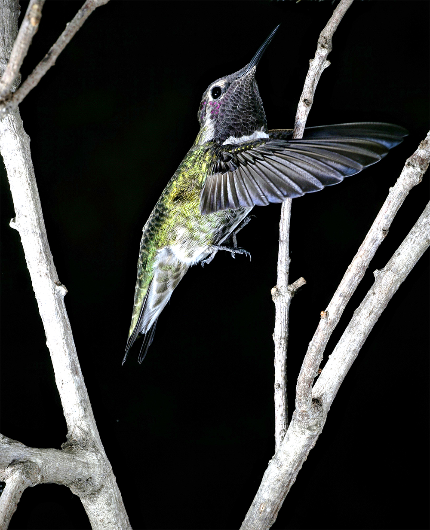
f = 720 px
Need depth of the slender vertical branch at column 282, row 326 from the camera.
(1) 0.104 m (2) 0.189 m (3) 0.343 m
(2)
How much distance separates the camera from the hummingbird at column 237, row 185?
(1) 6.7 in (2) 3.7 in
(1)
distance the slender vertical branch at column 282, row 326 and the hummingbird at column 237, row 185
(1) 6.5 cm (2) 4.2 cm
(2)
